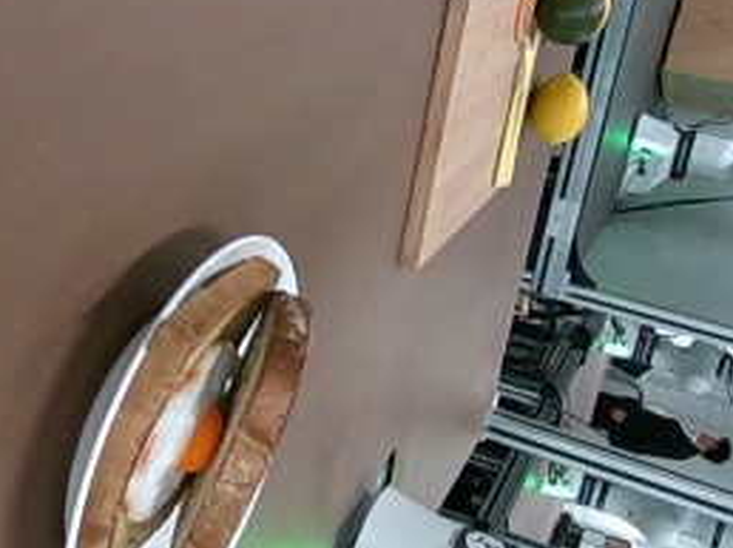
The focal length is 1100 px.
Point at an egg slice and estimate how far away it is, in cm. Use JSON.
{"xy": [157, 481], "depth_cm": 47.5}
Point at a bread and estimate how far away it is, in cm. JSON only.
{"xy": [220, 501], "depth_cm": 46.4}
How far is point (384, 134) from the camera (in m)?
0.794
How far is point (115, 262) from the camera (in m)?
0.474
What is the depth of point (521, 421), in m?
1.739
